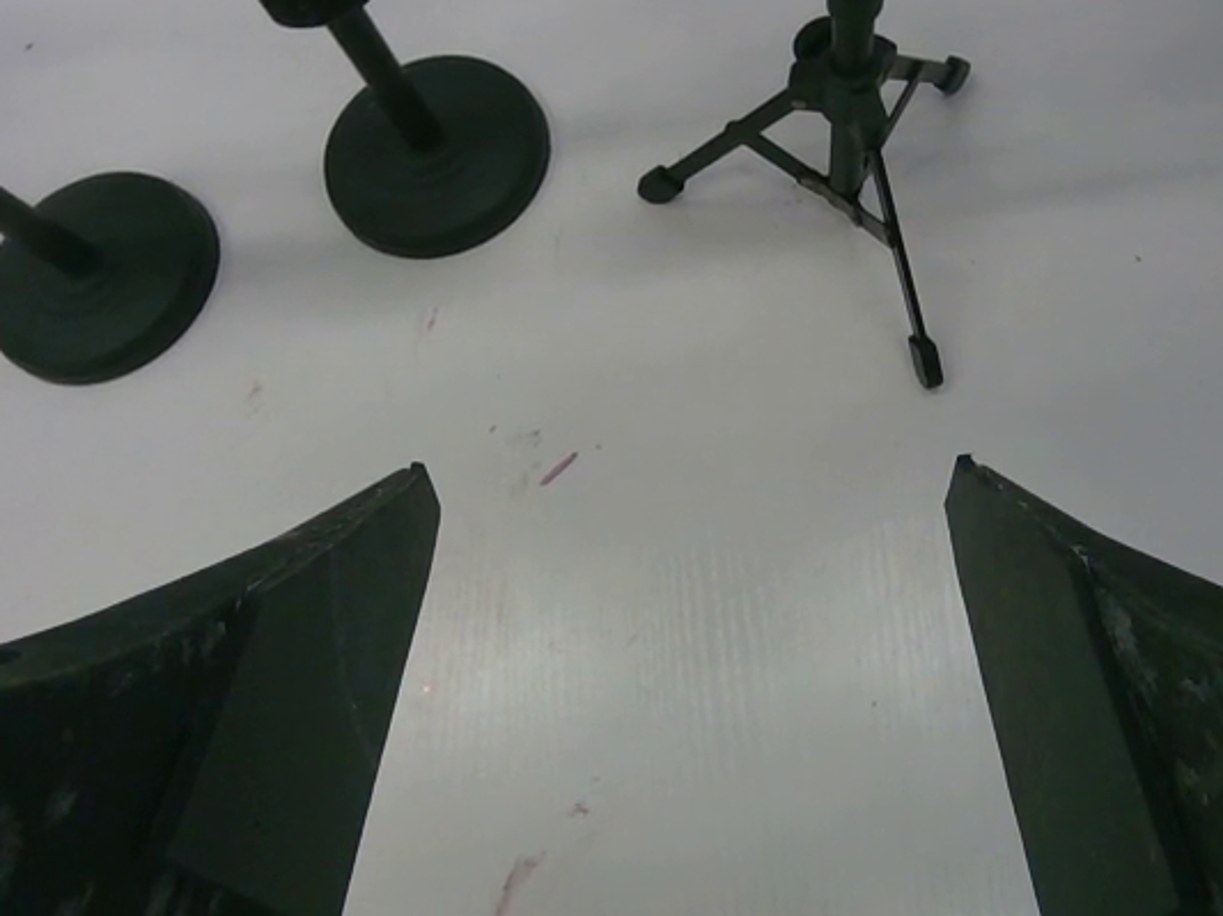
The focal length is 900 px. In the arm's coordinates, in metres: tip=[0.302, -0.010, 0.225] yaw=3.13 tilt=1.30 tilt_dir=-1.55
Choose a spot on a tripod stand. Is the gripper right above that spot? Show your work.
Tripod stand: pixel (845, 65)
Where the gripper would land: (766, 649)
Offset right in the picture ≈ 0.039 m
Offset up in the picture ≈ 0.182 m
Picture right, in the arm's axes = (cos(yaw), sin(yaw)) = (cos(3.13), sin(3.13)) = (-1.000, 0.012)
Picture up, in the arm's axes = (-sin(yaw), cos(yaw)) = (-0.012, -1.000)
Move = offset right * picture right + offset up * picture up = 0.039 * (-1.000, 0.012) + 0.182 * (-0.012, -1.000) = (-0.041, -0.182) m
New position = tip + move = (0.302, -0.010) + (-0.041, -0.182) = (0.261, -0.192) m
Length of the move = sqrt((-0.041)^2 + (-0.182)^2) = 0.187 m
Lined up (within 0.02 m)? 0.187 >= 0.02, so no
